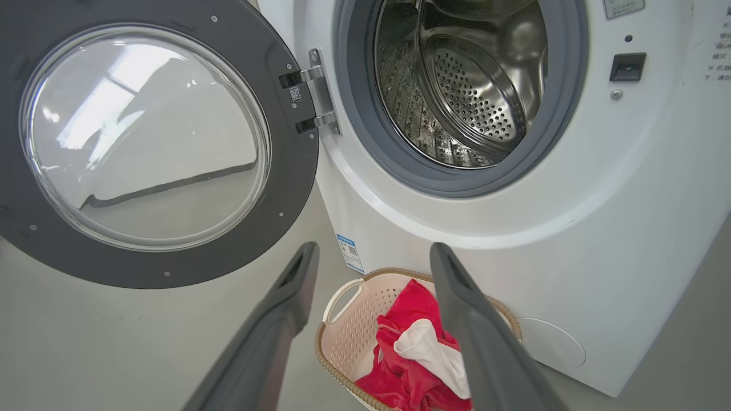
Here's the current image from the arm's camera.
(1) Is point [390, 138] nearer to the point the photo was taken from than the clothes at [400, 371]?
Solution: no
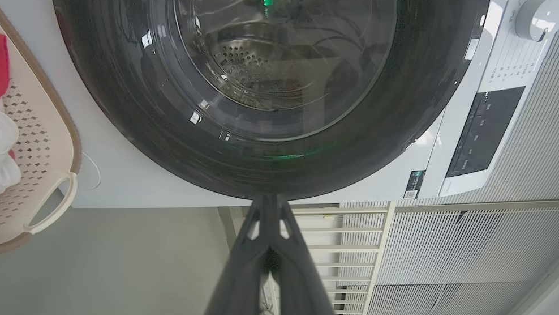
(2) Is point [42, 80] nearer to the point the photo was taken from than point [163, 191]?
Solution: yes
